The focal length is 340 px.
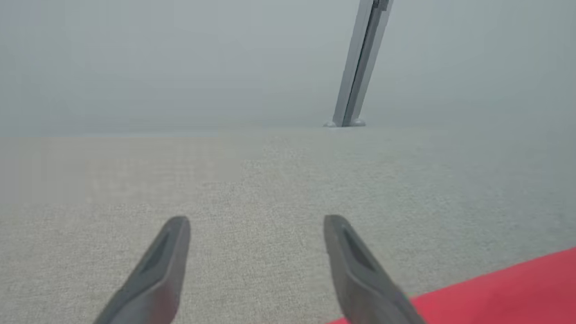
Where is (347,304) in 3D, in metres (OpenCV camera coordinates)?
(0.015, 0.035, 0.082)

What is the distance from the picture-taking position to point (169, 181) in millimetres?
309

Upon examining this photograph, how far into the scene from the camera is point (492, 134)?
49.7 centimetres

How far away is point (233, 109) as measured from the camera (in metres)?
0.684

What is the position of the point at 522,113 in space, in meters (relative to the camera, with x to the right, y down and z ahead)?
(0.613, -0.126, 0.937)

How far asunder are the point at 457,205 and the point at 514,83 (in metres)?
0.722

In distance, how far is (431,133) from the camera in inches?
18.33

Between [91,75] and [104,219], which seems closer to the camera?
[104,219]

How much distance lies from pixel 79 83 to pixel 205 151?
0.359 metres

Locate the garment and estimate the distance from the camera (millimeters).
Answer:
(498, 311), 213 millimeters

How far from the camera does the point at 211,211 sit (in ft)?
0.909

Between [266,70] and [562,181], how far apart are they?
48.6 centimetres

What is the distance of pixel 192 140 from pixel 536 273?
1.107ft

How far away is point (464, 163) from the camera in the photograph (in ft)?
1.309

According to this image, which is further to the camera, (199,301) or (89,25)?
(89,25)

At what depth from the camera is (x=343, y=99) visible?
75.5cm

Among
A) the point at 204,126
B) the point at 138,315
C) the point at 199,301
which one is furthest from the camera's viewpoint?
the point at 204,126

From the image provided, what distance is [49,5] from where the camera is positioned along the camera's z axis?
502mm
